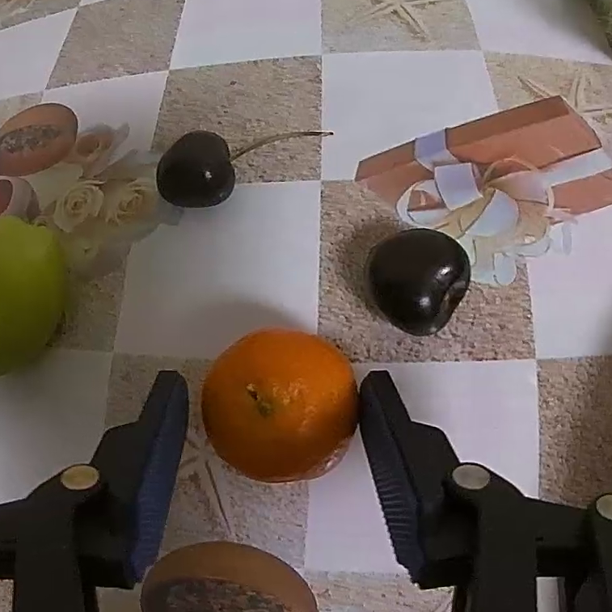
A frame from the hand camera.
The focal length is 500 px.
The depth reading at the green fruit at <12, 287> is 14 cm.
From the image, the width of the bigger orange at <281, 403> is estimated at 4 cm.
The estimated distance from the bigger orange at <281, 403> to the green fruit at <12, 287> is 9 cm.
